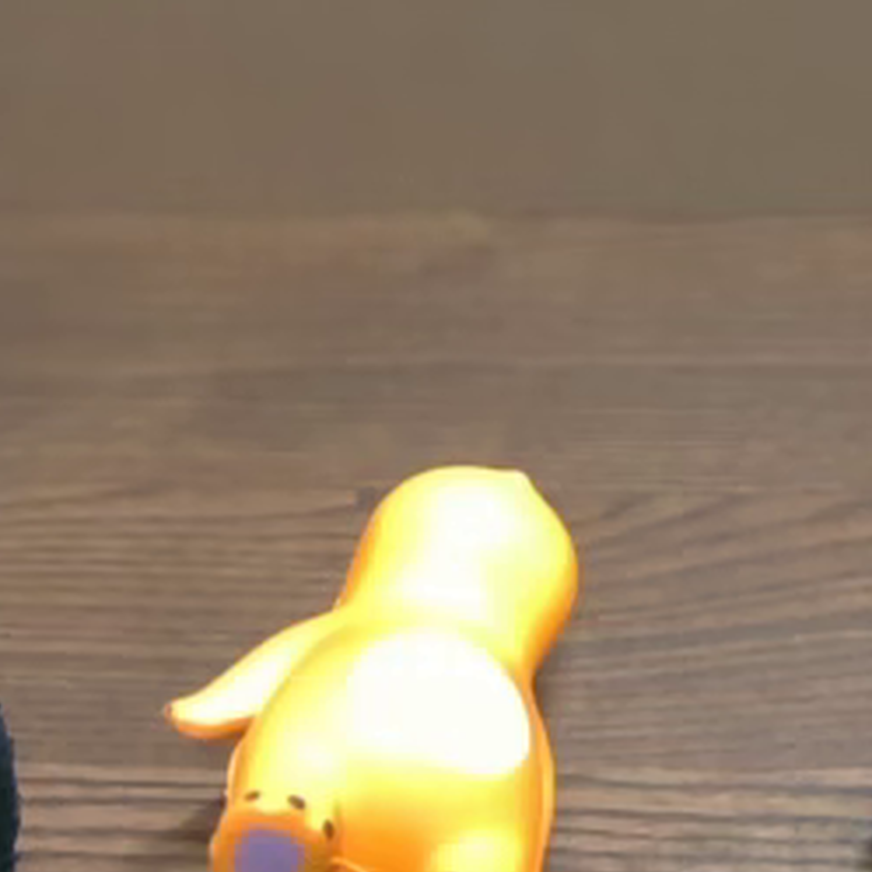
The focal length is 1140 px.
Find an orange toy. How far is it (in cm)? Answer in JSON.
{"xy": [379, 842], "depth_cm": 21.7}
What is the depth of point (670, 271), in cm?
55.8
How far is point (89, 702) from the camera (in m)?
0.318
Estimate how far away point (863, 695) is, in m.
0.322
